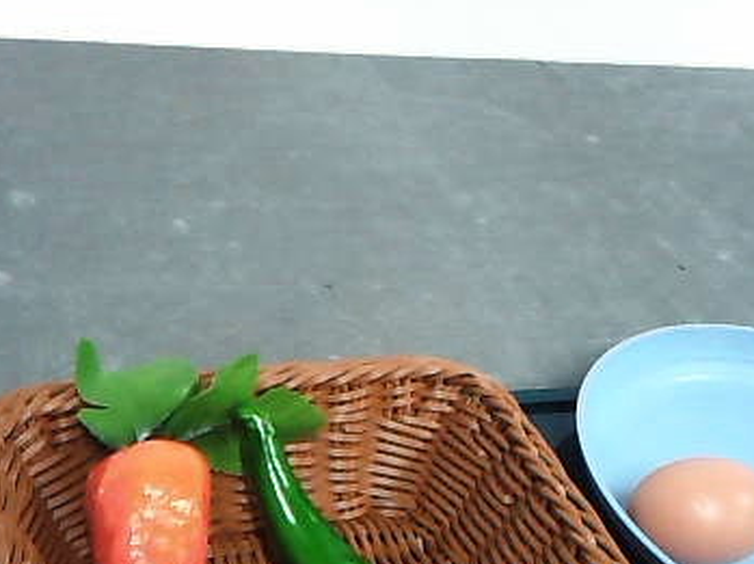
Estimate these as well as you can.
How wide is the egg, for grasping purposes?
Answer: approx. 0.049 metres
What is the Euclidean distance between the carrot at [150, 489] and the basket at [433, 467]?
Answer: approx. 0.125 metres
